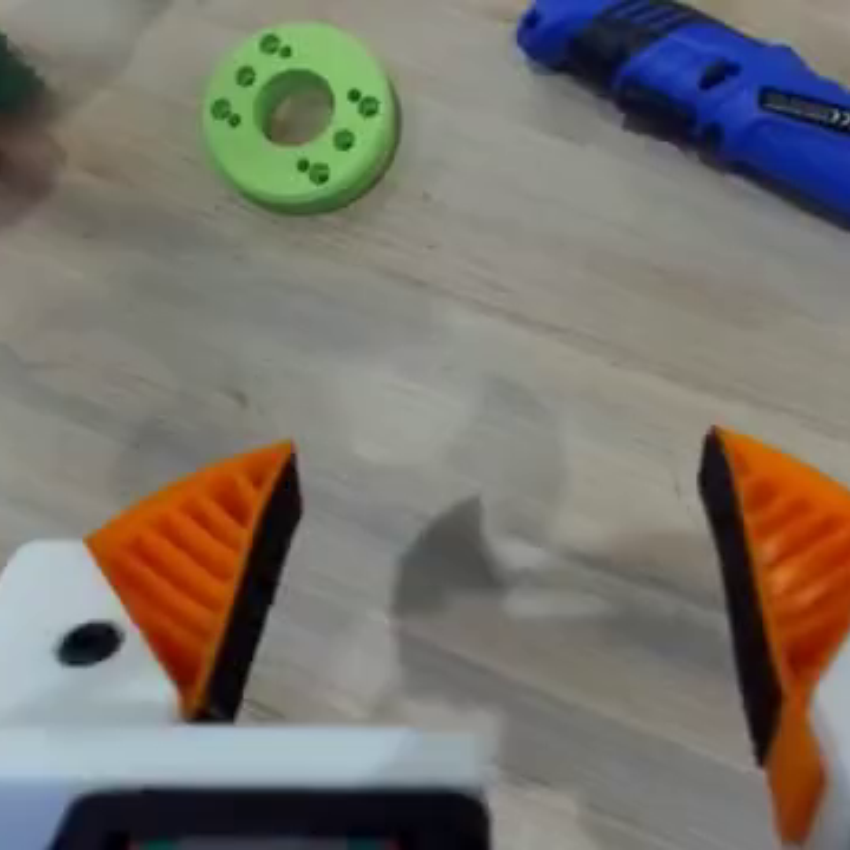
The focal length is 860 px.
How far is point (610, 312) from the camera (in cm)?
39.5
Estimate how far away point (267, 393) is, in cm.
40.3
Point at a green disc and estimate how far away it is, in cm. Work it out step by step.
Position in the image: (301, 178)
Edge pixels: (234, 51), (369, 186)
Apparent size = sqrt((369 - 234)^2 + (186 - 51)^2) = 191 px
True size ≈ 9.1 cm
Depth = focal length * true size / apparent size = 860 * 9.1 / 191 = 41.0 cm
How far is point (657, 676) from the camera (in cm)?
37.2
